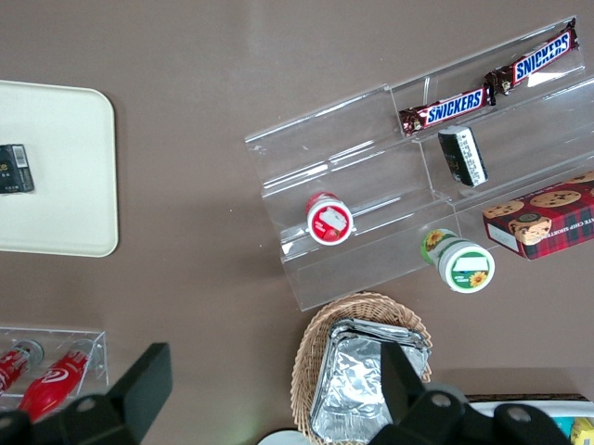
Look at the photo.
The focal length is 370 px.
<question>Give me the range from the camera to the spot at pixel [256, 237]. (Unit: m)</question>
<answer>0.603 meters</answer>
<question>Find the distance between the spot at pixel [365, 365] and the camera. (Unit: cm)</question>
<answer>56.1 centimeters</answer>
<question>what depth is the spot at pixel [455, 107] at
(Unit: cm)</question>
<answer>49.6 centimeters</answer>
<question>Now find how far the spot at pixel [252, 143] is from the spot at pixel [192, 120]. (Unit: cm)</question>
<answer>9.6 centimeters</answer>
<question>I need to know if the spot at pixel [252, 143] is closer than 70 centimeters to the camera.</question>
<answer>yes</answer>
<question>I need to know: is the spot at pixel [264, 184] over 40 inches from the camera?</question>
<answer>no</answer>
